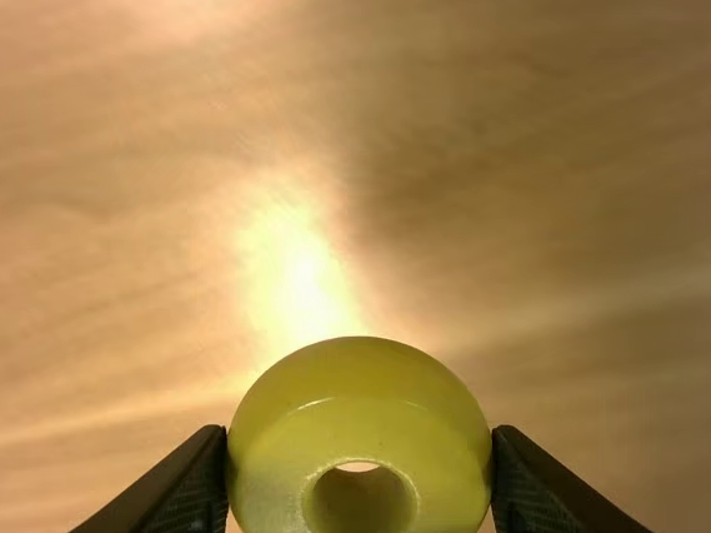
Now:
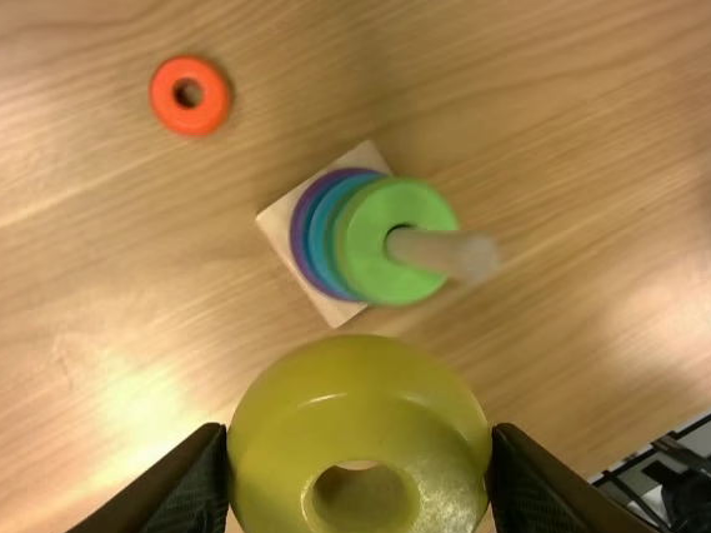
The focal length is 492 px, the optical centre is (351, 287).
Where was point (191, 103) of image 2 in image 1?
out of view
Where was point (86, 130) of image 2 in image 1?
out of view
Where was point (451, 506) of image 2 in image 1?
moved
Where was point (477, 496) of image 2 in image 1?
on the gripper
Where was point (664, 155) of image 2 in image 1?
out of view
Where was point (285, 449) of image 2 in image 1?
moved
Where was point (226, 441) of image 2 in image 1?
on the gripper
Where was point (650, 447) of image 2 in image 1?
out of view
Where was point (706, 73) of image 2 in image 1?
out of view
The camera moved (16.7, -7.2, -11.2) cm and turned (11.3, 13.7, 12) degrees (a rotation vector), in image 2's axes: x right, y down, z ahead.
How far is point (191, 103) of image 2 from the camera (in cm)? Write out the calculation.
Match in image 1: out of view, so can't triangulate
Depth: about 28.4 cm
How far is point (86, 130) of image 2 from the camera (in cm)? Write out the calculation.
Match in image 1: out of view, so can't triangulate
Depth: about 27.6 cm
